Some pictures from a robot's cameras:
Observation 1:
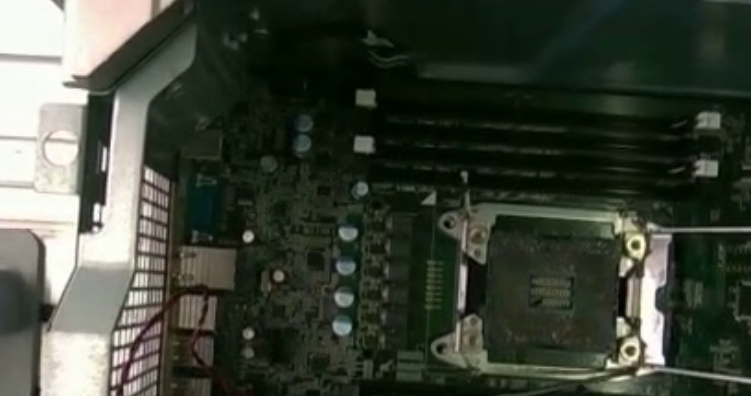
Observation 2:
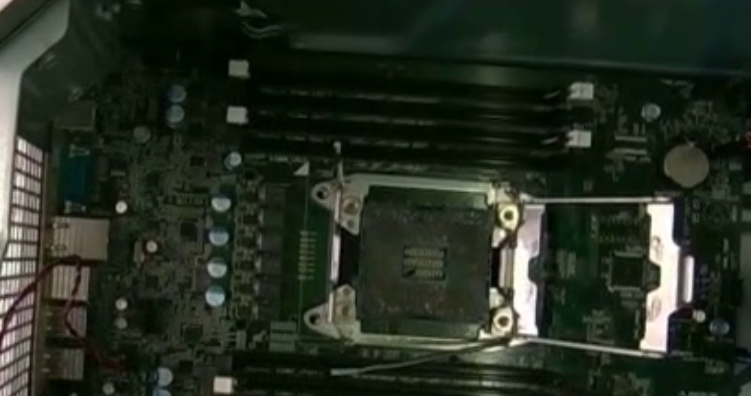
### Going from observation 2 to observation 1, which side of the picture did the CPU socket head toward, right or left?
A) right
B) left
A

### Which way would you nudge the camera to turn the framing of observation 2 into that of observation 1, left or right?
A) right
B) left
B

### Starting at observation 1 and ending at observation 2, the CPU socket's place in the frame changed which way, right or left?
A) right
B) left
B

